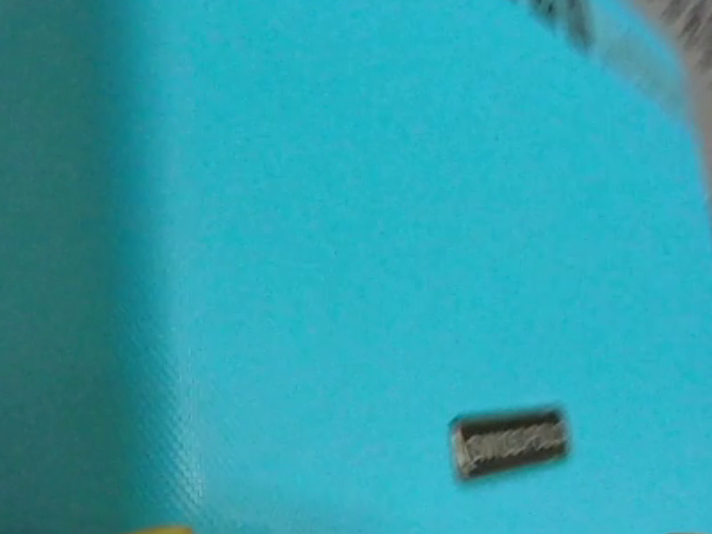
1. How far from the spot at pixel (232, 153) is the spot at pixel (307, 465)?
1) 6 cm
2) 4 cm
3) 11 cm
1
2. What's the depth of the spot at pixel (307, 465) in this frame?
1) 14 cm
2) 8 cm
3) 25 cm
4) 46 cm
1
3. At what distance from the camera does the spot at pixel (232, 153) appear?
1) 14 cm
2) 10 cm
3) 7 cm
1
4. What depth would a depth sensor at the camera report for the spot at pixel (542, 312)?
1) 11 cm
2) 21 cm
2
5. distance from camera to the spot at pixel (260, 63)?
1) 16 cm
2) 11 cm
1
